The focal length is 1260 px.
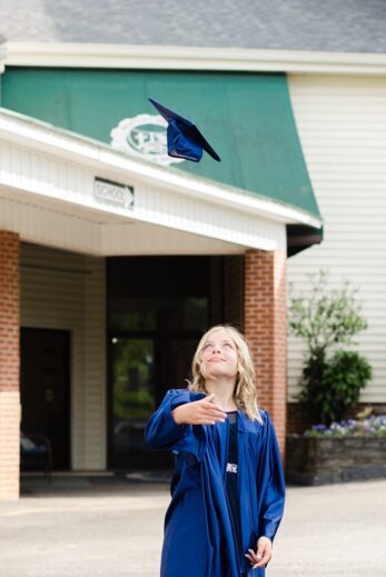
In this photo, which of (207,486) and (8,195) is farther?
(8,195)

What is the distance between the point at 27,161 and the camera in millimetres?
13252

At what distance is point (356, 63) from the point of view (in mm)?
20736

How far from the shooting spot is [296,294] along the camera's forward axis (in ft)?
68.1

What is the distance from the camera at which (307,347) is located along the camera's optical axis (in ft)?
67.5

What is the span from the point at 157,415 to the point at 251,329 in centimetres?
1272

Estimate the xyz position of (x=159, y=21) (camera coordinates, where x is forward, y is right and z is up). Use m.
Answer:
(20.93, -0.55, 4.42)

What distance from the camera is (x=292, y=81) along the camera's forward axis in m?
21.0

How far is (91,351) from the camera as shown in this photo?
22.5 m

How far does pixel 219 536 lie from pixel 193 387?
0.63 metres

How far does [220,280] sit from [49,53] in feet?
17.4

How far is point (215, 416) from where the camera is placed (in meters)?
4.58

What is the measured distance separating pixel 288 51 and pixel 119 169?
23.2 feet

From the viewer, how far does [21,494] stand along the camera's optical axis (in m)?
17.5

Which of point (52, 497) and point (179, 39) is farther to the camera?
point (179, 39)

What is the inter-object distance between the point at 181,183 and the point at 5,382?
3.49 metres

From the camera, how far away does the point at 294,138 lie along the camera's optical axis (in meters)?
19.7

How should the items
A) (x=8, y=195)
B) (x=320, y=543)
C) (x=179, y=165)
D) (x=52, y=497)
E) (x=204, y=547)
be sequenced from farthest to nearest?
1. (x=179, y=165)
2. (x=52, y=497)
3. (x=8, y=195)
4. (x=320, y=543)
5. (x=204, y=547)

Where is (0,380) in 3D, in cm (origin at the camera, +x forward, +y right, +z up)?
(1606, -245, -118)

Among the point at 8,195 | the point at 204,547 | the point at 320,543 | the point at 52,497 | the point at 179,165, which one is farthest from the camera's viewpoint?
the point at 179,165

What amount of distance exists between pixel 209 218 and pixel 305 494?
3.71 m

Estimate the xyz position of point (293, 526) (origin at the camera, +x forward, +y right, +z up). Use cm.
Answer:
(1265, 101, -240)

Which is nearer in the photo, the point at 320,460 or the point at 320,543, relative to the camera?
the point at 320,543
